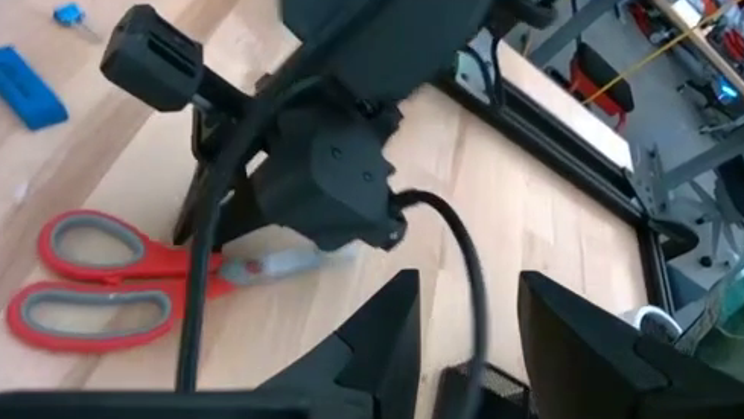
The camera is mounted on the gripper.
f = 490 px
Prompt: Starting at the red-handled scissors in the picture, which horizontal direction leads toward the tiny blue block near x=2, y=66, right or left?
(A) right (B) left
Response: B

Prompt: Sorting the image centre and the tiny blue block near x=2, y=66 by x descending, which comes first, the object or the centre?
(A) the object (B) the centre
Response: B

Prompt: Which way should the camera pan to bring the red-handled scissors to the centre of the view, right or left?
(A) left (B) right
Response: A

